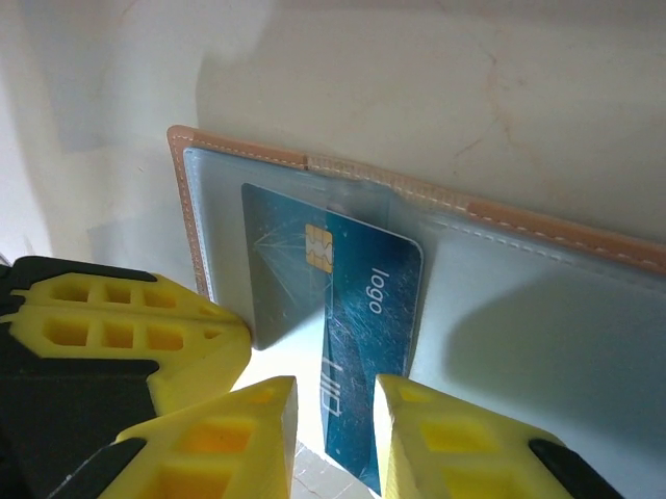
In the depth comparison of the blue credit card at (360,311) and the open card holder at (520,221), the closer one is the open card holder.
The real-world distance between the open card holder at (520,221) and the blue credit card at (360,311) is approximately 4 cm.
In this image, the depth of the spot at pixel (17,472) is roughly 11 cm.
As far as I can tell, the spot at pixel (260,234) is 12 cm from the camera.
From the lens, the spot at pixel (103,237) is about 23 cm away.
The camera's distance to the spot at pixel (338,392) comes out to 12 cm.
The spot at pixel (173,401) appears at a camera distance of 11 cm.
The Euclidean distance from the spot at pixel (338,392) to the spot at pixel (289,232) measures 5 cm.
